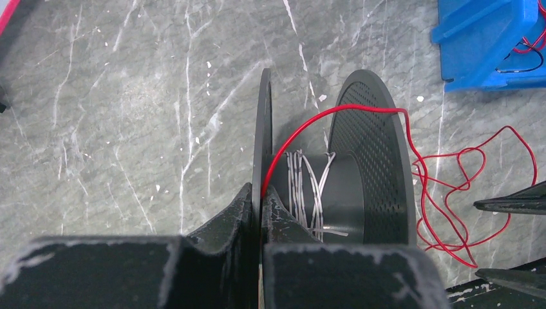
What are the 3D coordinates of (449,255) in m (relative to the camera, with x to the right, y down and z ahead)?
(0.208, 0.116, 0.322)

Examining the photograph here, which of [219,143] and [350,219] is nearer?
[350,219]

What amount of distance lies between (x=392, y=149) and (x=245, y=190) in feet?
0.229

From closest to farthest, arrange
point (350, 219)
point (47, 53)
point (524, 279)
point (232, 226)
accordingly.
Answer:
1. point (232, 226)
2. point (350, 219)
3. point (524, 279)
4. point (47, 53)

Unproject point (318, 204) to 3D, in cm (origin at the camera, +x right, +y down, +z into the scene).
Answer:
(2.7, 2.8, 16.4)

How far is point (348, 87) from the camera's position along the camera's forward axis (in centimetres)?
19.2

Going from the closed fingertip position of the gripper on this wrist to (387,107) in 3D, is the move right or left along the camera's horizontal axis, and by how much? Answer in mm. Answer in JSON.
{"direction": "right", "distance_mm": 62}

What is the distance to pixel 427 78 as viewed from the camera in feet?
1.027

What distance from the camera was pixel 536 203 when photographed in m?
0.191

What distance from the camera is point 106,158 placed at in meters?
0.298

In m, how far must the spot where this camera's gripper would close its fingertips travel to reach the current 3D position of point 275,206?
0.043

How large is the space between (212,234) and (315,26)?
286 mm

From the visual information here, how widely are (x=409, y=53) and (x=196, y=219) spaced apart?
0.302m

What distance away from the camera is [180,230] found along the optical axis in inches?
12.03

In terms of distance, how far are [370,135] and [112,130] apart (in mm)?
269

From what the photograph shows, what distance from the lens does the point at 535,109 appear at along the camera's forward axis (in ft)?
1.052

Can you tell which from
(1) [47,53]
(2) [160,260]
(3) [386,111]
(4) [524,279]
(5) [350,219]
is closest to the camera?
(2) [160,260]

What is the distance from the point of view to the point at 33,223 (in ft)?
0.975

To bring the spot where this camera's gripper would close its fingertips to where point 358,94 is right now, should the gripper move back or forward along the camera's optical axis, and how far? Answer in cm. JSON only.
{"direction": "forward", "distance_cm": 2.4}

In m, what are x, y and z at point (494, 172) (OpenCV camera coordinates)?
(0.259, 0.019, 0.321)

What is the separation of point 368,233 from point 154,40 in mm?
284

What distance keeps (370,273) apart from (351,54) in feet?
1.028

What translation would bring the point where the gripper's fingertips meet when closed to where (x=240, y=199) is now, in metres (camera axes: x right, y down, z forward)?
(-0.007, 0.001, -0.034)

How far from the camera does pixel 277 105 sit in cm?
30.6

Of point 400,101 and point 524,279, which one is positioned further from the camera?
point 400,101

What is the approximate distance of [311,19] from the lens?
0.998 ft

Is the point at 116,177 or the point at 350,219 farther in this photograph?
the point at 116,177
